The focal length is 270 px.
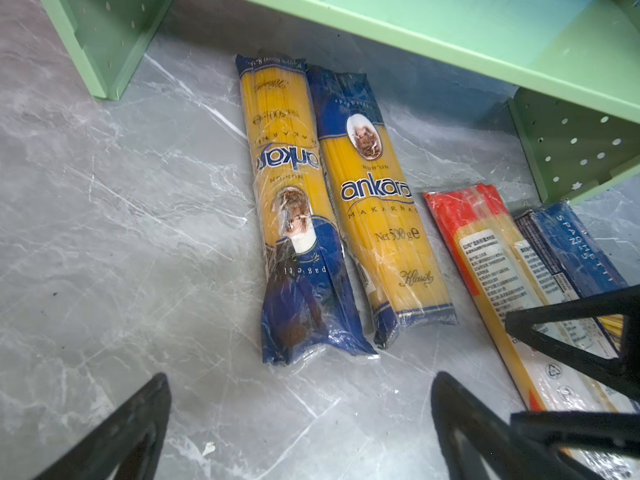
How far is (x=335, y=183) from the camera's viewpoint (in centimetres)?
24.9

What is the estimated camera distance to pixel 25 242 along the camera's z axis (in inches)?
6.99

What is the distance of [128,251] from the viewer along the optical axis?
0.195m

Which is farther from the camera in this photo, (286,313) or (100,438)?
(286,313)

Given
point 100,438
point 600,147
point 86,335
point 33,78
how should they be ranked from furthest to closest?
point 600,147 > point 33,78 > point 86,335 > point 100,438

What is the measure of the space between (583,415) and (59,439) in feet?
0.851

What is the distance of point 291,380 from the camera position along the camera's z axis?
19.5 cm

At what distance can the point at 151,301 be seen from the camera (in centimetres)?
18.7

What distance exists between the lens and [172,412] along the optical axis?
0.551 ft

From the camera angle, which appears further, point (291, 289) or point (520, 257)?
point (520, 257)

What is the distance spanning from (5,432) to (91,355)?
0.050 m

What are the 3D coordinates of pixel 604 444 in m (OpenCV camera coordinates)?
(0.103, 0.069, 0.107)

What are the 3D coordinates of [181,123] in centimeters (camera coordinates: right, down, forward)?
(-13.5, -10.7, 25.1)

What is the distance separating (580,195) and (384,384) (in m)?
0.292

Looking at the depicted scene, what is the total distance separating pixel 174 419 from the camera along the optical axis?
0.547 ft

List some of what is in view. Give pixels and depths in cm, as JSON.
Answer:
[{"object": "red-ended pack", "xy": [485, 257], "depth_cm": 25.5}, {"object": "dark blue pack", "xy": [576, 245], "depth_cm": 27.8}, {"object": "blue-and-yellow pack", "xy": [293, 249], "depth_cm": 19.8}]

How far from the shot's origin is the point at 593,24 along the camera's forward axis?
267mm

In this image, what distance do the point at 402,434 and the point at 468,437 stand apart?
0.482 feet
